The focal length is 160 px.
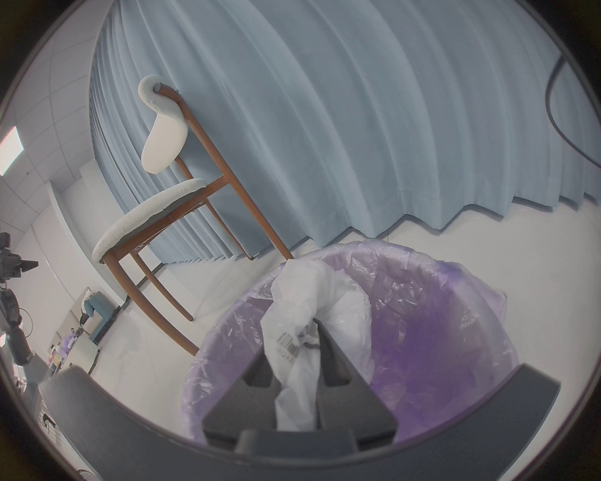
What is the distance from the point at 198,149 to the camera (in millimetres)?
554

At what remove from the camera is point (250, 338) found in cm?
14.3

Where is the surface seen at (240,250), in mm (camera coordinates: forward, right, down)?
(859, -318, 54)

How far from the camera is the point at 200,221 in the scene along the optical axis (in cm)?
82.2

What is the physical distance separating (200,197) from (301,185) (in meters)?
0.298

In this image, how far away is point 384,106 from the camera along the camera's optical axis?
289mm

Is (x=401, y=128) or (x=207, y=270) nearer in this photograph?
(x=401, y=128)

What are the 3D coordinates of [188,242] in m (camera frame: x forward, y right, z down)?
(1.119, -0.861, 0.008)

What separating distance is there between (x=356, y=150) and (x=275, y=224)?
0.399m

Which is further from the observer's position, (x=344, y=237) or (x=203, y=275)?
(x=203, y=275)

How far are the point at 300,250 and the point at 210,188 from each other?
413 mm

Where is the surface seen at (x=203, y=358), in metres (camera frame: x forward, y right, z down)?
(0.113, -0.086, 0.107)

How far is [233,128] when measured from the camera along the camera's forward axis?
454 mm

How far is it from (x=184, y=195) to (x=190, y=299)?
0.770m

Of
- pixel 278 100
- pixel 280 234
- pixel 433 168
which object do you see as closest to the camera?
pixel 433 168

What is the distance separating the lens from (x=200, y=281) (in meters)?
0.958

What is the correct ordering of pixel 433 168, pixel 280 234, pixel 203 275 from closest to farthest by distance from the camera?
pixel 433 168 → pixel 280 234 → pixel 203 275

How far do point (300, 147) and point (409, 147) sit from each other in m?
0.287

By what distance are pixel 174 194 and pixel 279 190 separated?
354 mm

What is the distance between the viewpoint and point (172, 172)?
661mm

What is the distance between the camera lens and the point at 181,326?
645 millimetres

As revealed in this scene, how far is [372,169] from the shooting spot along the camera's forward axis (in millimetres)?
358

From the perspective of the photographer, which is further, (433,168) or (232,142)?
(232,142)
